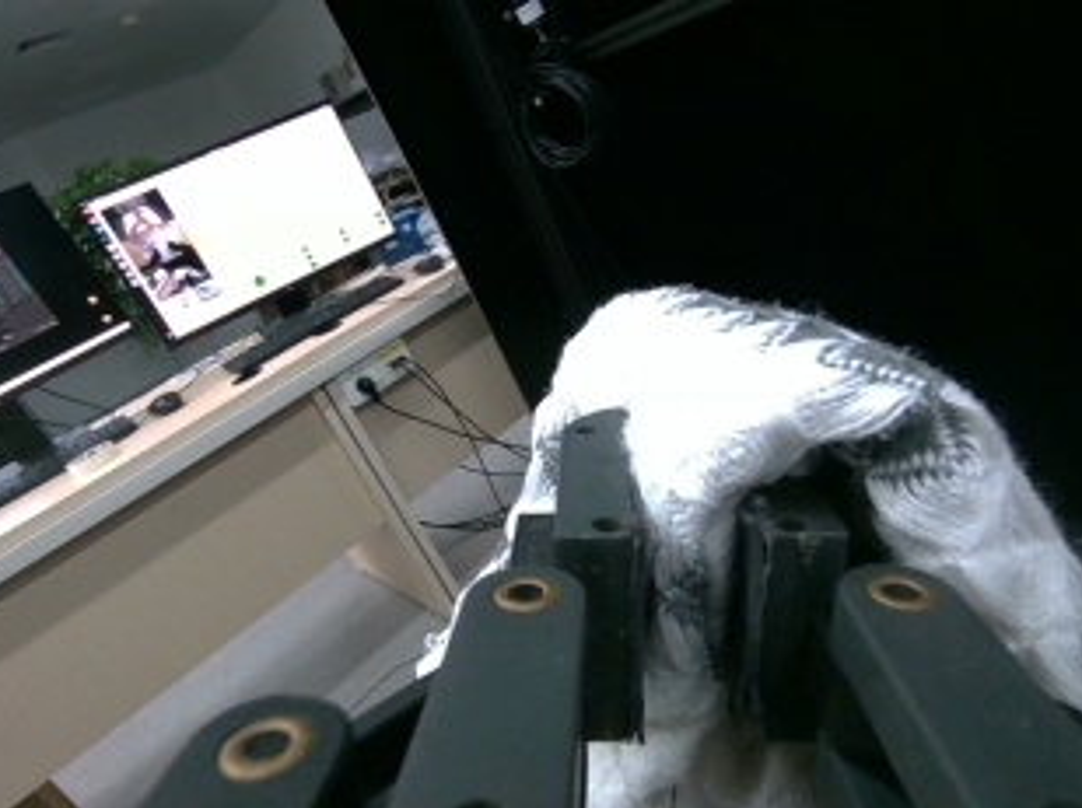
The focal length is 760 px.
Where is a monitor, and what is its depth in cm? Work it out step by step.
Position in the image: (222, 229)
Endpoints: (125, 275), (363, 164)
Size in the image = √((363 − 125)² + (275 − 164)²) = 263 px
Physical size ≈ 59.6 cm
Depth = focal length × physical size ÷ size in the image = 760 × 59.6 ÷ 263 = 172.2 cm
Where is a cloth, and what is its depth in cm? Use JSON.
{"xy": [737, 417], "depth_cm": 8.4}
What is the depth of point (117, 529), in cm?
136.8
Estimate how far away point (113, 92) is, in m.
4.65
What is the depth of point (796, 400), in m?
0.08
